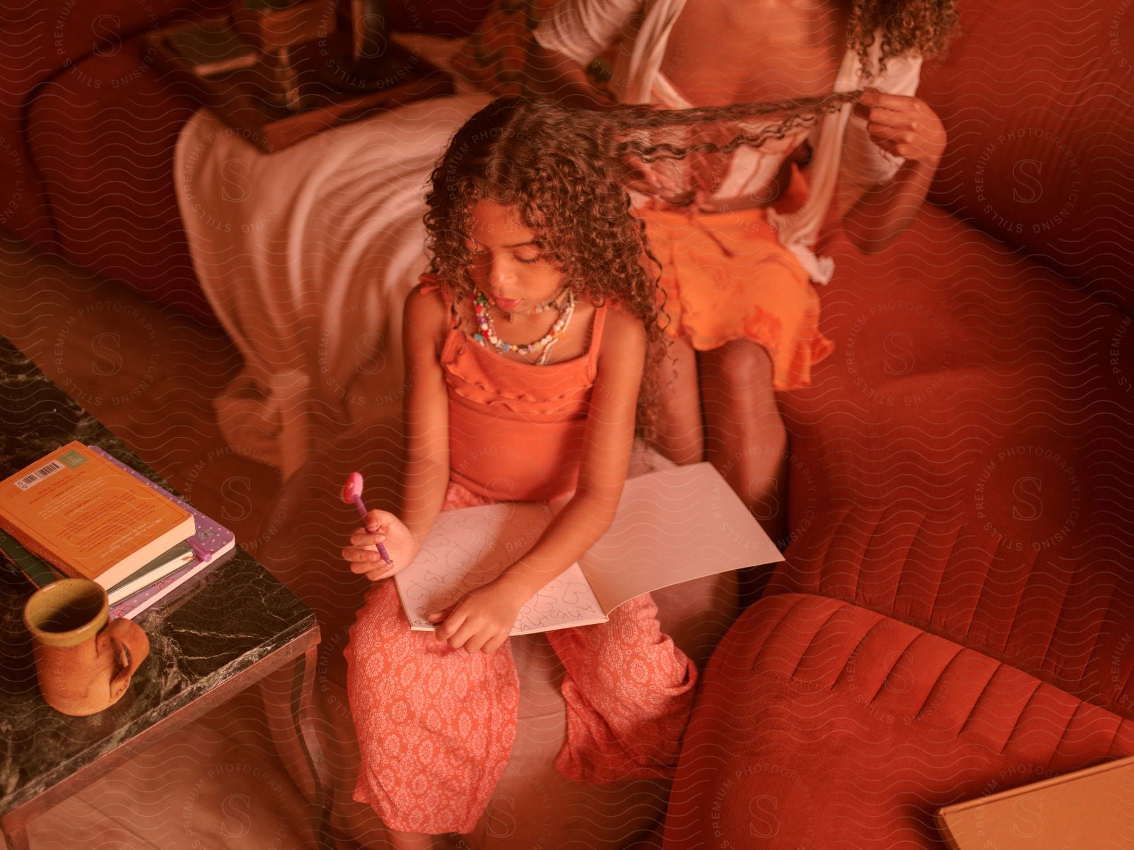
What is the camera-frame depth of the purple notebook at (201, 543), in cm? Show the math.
Edges: (112, 455), (112, 617)
True size parallel to the image plane ~ 17.5 cm
Size in pixels = 617 - 455 = 162 px
Focal length ~ 890 px
Distance = focal length * true size / size in pixels = 890 * 17.5 / 162 = 96.1 cm
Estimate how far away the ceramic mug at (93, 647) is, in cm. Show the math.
Edges: (85, 578), (85, 716)
True size parallel to the image plane ~ 12.3 cm
Size in pixels = 716 - 578 = 138 px
Distance = focal length * true size / size in pixels = 890 * 12.3 / 138 = 79.3 cm
